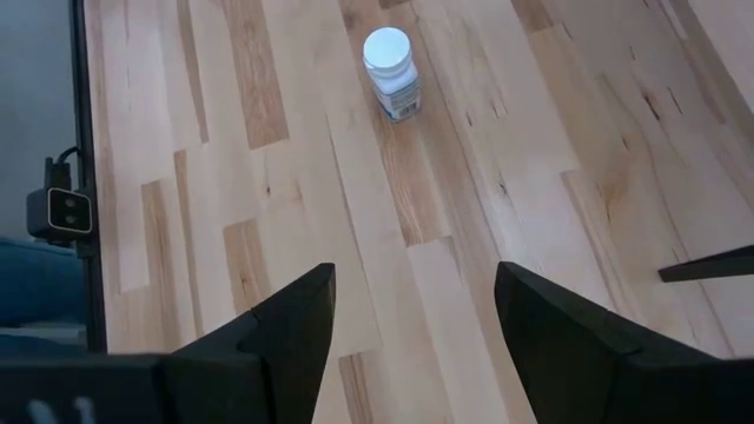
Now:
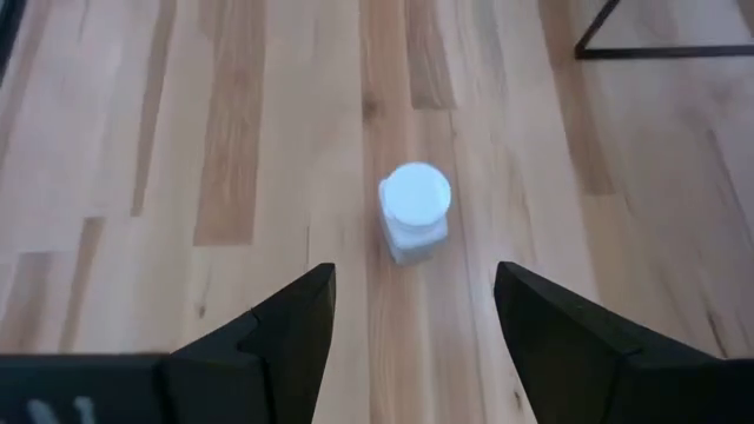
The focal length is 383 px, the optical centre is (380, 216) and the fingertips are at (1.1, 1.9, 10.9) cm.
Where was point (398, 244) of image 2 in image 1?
[384, 90]
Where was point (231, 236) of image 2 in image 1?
[274, 137]
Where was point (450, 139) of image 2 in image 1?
[415, 22]
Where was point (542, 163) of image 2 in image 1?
[491, 19]
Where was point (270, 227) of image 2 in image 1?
[299, 124]
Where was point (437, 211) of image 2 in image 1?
[403, 50]
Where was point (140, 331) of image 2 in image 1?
[231, 212]
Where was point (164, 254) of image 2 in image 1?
[232, 162]
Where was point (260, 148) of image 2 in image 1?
[277, 72]
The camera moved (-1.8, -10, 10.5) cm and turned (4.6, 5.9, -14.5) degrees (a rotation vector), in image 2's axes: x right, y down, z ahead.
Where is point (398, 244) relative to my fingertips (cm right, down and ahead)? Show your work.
Match in image 1: (384, 90)
Lens distortion: small
Without the rotation = (384, 90) rotated by (-4.6, -5.9, 14.5) degrees = (372, 123)
Shift in y = 123 − 244 = -121 px
Pixels from centre = 123 − 216 = -93 px
Depth = (focal length × move down − pixels from centre × move ahead) ÷ shift = (383 × (-10) − (-93) × 10.5) ÷ (-121) = (-3830 − (-976.5)) ÷ (-121) = -2853.5 ÷ (-121) = 23.6 cm
Right of the camera = (x − centre x) × depth ÷ focal length = (398 − 380) × 23.6 ÷ 383 = 1.1 cm
Down from the camera = (y − centre y) × depth ÷ focal length = (244 − 216) × 23.6 ÷ 383 = 1.7 cm
From the fingertips = (right, down, depth) − fingertips = (1.1, 1.7, 23.6) − (1.1, 1.9, 10.9) = (0.0, -0.2, 12.7) cm
Between the fingers? no
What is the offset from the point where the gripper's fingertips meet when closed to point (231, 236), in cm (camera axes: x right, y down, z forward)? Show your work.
Match in image 1: (274, 137)
Lens distortion: small
Without the rotation = (274, 137) rotated by (-4.6, -5.9, 14.5) degrees = (253, 137)
Shift in y = 137 − 236 = -99 px
Pixels from centre = 137 − 216 = -79 px
Depth = (focal length × move down − pixels from centre × move ahead) ÷ shift = (383 × (-10) − (-79) × 10.5) ÷ (-99) = (-3830 − (-829.5)) ÷ (-99) = -3000.5 ÷ (-99) = 30.3 cm
Right of the camera = (x − centre x) × depth ÷ focal length = (231 − 380) × 30.3 ÷ 383 = -11.8 cm
Down from the camera = (y − centre y) × depth ÷ focal length = (236 − 216) × 30.3 ÷ 383 = 1.6 cm
From the fingertips = (right, down, depth) − fingertips = (-11.8, 1.6, 30.3) − (1.1, 1.9, 10.9) = (-12.9, -0.3, 19.4) cm
Between the fingers? no
